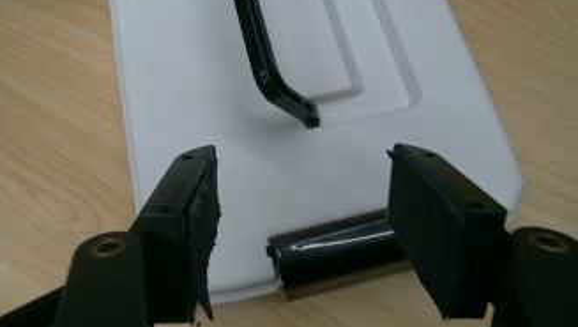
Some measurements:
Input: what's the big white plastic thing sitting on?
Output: It's sitting on a light wood-grain surface.
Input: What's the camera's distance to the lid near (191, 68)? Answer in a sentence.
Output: By my estimate, the lid near (191, 68) is 18.7 centimeters from the camera.
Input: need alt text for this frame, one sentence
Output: Two black gripper fingers reach over a white plastic lid or case with black fittings, on a wood-grain surface.
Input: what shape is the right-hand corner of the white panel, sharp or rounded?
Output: Rounded
